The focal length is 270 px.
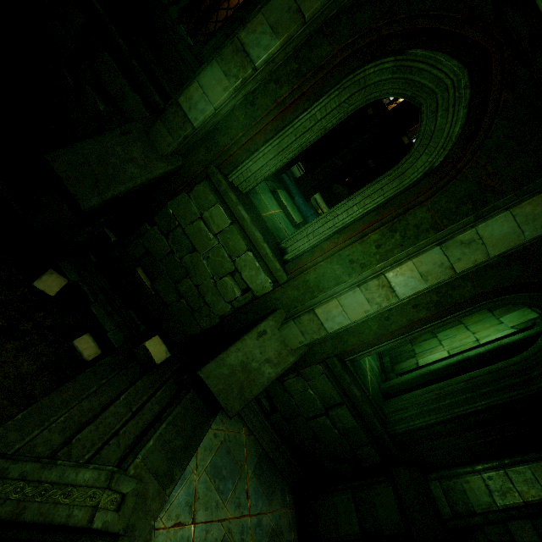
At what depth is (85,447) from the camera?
141 inches

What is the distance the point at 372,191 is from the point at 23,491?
5863 mm

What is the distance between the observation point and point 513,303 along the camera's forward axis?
4.50 meters

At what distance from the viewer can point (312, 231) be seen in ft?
16.1

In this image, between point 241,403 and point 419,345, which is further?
point 419,345

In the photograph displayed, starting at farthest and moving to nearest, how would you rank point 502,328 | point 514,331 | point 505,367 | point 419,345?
1. point 419,345
2. point 502,328
3. point 514,331
4. point 505,367

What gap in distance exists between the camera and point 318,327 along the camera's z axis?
181 inches

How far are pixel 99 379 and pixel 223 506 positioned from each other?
283 cm

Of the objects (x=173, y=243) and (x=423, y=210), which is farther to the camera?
(x=173, y=243)

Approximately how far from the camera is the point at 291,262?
4.84 metres

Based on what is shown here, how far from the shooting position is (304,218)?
32.2ft

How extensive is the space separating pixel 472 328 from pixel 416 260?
14.7 ft

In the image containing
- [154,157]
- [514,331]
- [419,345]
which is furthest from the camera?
[419,345]

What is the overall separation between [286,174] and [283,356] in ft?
31.8

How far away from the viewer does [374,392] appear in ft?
18.8

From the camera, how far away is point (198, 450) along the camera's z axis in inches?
170

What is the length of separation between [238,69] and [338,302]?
3.78m

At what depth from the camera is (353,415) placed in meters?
5.26

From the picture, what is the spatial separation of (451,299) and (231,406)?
3.83 metres

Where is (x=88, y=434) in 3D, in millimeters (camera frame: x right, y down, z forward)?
(-2469, 2217, 3666)

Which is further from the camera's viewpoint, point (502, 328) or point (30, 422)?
point (502, 328)

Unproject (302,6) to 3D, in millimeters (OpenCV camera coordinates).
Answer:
(410, -3418, 3500)

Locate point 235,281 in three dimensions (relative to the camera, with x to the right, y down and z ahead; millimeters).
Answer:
(-691, 203, 5203)
